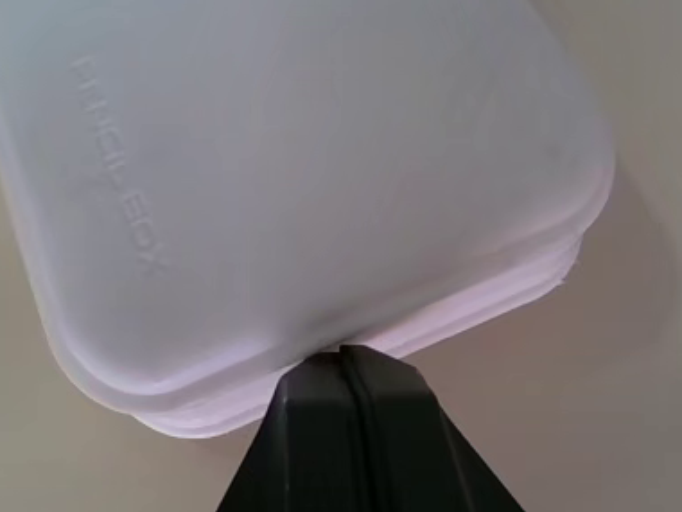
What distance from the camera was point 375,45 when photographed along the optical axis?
10.3 centimetres

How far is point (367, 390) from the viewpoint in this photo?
0.074 metres

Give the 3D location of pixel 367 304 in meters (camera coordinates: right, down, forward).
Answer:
(0.003, 0.006, 0.090)

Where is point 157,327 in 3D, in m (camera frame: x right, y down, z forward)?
(-0.023, 0.009, 0.087)

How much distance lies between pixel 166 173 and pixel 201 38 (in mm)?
22

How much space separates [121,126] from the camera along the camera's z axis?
97mm

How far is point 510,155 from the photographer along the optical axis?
0.097 metres

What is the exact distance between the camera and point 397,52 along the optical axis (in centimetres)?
10.2

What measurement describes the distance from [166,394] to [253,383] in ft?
0.037

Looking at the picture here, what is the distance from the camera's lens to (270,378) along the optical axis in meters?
0.090

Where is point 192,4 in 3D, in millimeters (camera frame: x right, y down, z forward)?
(-22, -37, 105)

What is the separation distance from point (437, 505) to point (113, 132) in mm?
66

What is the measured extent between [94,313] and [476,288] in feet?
0.165

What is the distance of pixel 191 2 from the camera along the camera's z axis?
0.105 meters

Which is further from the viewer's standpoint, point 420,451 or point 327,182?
point 327,182

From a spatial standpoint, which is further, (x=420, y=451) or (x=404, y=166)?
(x=404, y=166)

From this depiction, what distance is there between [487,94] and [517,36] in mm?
12

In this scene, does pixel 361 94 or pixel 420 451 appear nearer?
pixel 420 451

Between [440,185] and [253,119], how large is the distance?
0.027 metres

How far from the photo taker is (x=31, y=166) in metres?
0.094

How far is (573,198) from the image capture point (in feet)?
0.317
